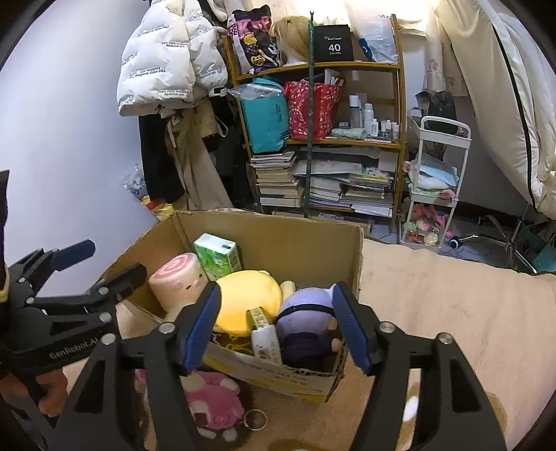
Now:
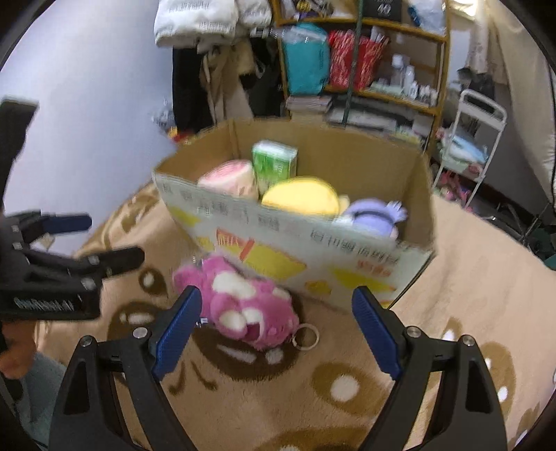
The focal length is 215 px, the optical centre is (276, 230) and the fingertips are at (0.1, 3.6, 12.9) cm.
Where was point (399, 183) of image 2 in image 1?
[344, 260]
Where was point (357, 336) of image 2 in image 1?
[308, 416]
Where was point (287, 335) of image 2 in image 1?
[235, 420]
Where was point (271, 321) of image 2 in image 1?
[216, 412]
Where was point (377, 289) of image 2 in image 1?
[305, 390]
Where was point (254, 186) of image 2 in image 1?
[202, 278]
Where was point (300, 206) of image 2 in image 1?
[240, 302]
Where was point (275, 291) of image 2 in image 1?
[222, 382]
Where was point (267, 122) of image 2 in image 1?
[205, 215]
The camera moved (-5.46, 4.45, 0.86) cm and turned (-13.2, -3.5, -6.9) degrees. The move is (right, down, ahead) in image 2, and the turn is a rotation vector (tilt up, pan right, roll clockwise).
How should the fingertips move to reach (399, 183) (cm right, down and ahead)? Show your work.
Same point in image 1: (344, 260)
Lens distortion: too large to triangulate
Depth: about 20.7 cm
Right of the camera: about 13.7 cm
Down from the camera: about -5.2 cm
From the fingertips = (right, down, depth) - fingertips = (13.7, -5.2, 20.7) - (0.1, 3.6, 12.9) = (13.6, -8.8, 7.8) cm
Is that point where the fingertips would close? no
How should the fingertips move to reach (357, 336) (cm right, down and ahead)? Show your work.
Same point in image 1: (308, 416)
Lens distortion: too large to triangulate
Depth: about 17.2 cm
Right of the camera: about 7.5 cm
Down from the camera: about 9.9 cm
From the fingertips = (right, down, depth) - fingertips = (7.5, 9.9, 17.2) - (0.1, 3.6, 12.9) = (7.4, 6.3, 4.3) cm
Is that point where the fingertips would close? no
